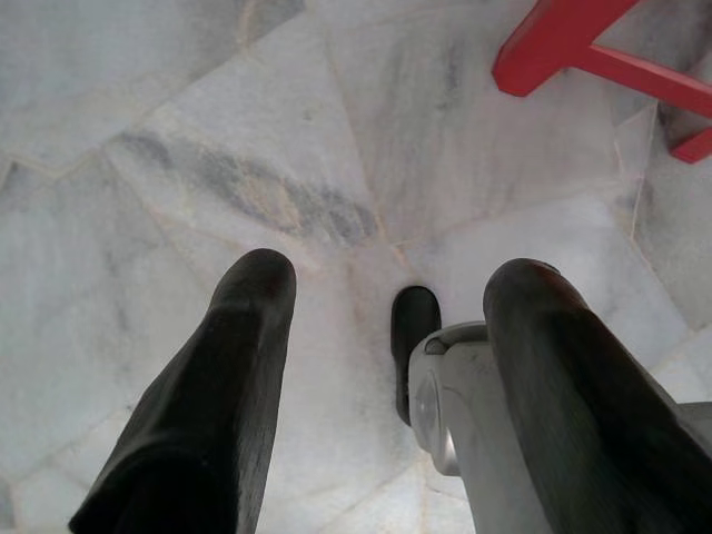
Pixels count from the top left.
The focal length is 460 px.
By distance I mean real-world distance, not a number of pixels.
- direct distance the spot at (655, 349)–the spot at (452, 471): 0.57m
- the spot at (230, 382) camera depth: 0.06m
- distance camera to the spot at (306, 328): 0.64m
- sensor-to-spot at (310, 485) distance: 0.64m
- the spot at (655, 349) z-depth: 0.66m
